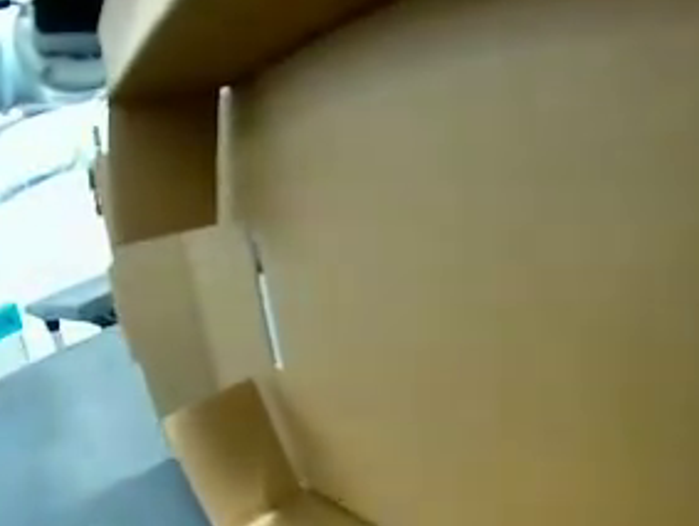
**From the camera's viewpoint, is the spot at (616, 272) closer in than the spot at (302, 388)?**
yep

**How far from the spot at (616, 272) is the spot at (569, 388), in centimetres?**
around 2.6 centimeters

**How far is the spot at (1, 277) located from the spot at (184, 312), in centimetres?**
around 267.1 centimeters

